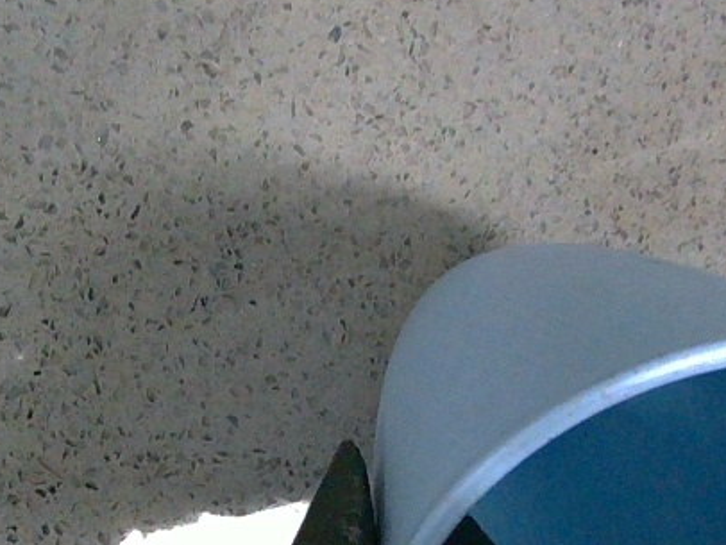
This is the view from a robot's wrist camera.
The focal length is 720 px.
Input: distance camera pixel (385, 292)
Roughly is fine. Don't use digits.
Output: one hundred seventy-eight millimetres
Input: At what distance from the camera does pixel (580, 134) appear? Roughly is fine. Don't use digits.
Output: two hundred eight millimetres
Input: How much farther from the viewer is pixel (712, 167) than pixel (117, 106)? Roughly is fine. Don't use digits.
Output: seventy-four millimetres
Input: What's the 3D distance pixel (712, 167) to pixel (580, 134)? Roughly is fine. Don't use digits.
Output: fifty-one millimetres
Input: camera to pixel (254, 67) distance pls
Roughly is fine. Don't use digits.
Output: one hundred sixty-nine millimetres
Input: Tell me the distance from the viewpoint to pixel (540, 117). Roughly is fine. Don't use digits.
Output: two hundred two millimetres
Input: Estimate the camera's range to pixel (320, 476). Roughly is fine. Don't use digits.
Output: one hundred sixty-seven millimetres
